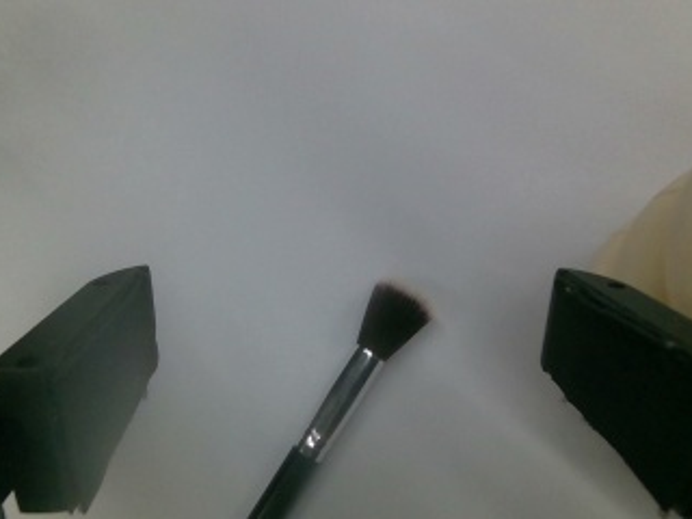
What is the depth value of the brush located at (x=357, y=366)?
approximately 0.187 meters

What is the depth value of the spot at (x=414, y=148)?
approximately 0.224 meters

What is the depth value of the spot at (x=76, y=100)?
approximately 0.260 meters

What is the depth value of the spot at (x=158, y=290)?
approximately 0.216 meters

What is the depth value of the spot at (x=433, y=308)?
approximately 0.200 meters

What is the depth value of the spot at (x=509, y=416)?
approximately 0.184 meters

